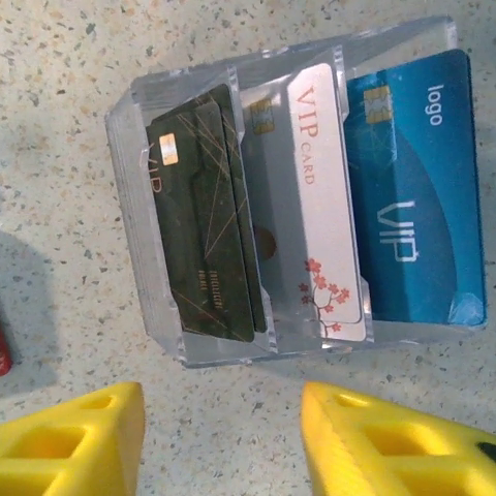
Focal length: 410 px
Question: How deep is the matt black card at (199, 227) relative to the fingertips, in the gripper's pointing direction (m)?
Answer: 0.069 meters

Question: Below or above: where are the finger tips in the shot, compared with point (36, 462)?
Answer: Above

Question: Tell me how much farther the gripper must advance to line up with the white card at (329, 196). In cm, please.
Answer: 6.0 centimeters

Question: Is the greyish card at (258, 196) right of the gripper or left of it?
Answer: Right

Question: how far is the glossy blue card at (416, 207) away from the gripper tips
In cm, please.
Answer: 9.1 centimeters

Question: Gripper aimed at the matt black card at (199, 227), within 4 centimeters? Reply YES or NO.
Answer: YES

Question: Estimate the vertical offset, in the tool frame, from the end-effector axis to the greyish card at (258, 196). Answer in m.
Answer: 0.025 meters up

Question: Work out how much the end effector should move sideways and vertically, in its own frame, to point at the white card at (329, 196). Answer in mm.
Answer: 35 millimeters right, then 30 millimeters up

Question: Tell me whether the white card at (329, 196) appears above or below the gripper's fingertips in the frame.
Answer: Above

